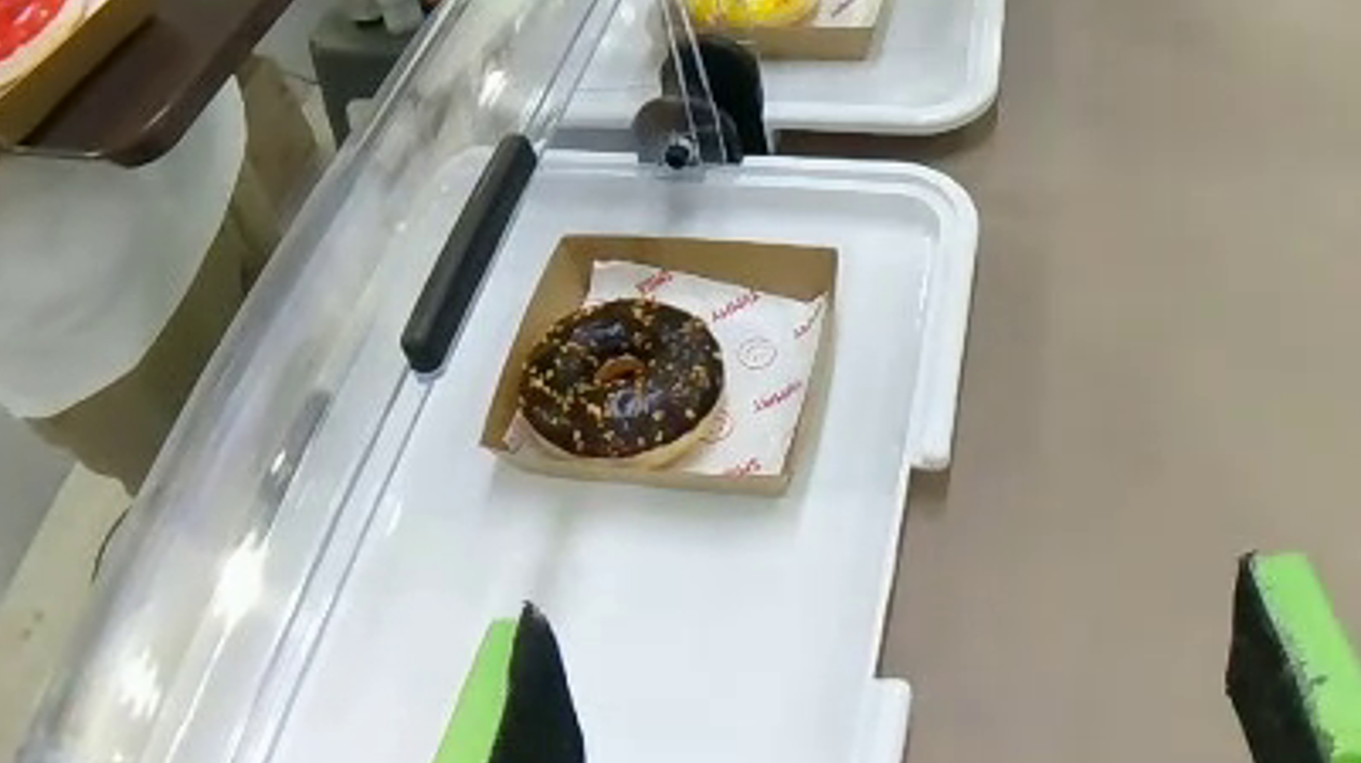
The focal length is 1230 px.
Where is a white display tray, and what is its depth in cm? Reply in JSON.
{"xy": [711, 612], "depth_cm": 48.4}
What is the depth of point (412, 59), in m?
0.52
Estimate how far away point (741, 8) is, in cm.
73.7
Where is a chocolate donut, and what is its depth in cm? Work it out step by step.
Pixel: (622, 388)
Endpoints: (523, 367), (722, 393)
Size in the image = sqrt((722 - 523)^2 + (393 - 367)^2) = 201 px
True size ≈ 9.2 cm
Depth = focal length * true size / size in the image = 1230 * 9.2 / 201 = 56.3 cm
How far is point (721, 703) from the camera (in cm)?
45.4
